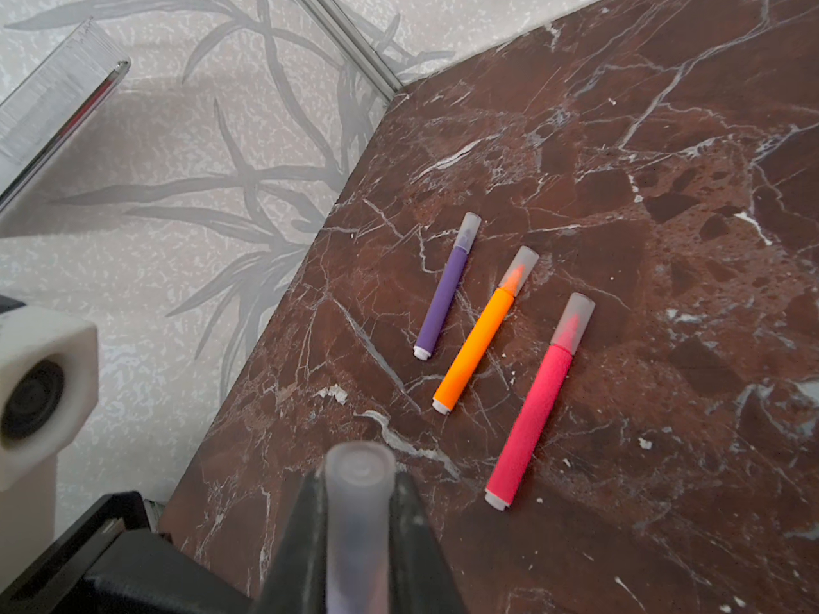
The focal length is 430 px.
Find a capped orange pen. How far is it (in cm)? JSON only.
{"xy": [483, 333], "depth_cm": 32.6}
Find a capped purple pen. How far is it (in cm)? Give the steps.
Position in the image: (446, 290)
Opposite edges: (419, 359), (475, 214)
Apparent span = √((475 - 419)² + (359 - 214)²) = 155 px
Real span ≈ 13.8 cm
Distance from the camera = focal length · real span / apparent span = 430 · 13.8 / 155 = 38.3 cm
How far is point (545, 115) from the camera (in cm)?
42.9
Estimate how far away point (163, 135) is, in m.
0.60
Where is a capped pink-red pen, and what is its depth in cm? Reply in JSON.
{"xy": [538, 410], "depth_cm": 26.5}
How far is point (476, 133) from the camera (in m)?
0.50
